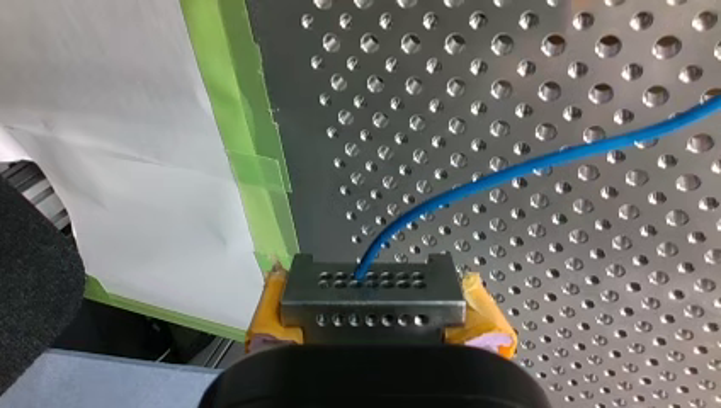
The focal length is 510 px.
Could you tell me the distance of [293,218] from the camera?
34.3 cm

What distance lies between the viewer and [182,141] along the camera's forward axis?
0.342m

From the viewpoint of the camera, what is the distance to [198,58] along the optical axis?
0.284 metres

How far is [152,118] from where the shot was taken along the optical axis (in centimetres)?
34.2

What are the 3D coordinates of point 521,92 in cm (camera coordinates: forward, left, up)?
(22.5, -6.9, 5.5)

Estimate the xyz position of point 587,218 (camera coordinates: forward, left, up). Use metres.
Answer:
(0.254, -0.111, 0.000)

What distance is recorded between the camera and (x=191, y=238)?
0.417 m

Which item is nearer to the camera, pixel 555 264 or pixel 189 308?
pixel 555 264

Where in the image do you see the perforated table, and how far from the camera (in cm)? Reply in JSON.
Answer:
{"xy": [596, 281], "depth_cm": 28.2}

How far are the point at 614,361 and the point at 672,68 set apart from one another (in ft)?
0.622

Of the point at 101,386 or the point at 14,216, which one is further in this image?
the point at 101,386

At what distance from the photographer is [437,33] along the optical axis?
222 mm

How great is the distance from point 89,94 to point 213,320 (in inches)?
9.36

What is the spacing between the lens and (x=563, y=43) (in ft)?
0.674

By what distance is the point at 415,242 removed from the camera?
313 millimetres

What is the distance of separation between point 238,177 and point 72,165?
206mm

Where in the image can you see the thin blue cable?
[545, 160]

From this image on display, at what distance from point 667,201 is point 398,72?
135 mm

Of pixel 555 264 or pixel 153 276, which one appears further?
pixel 153 276
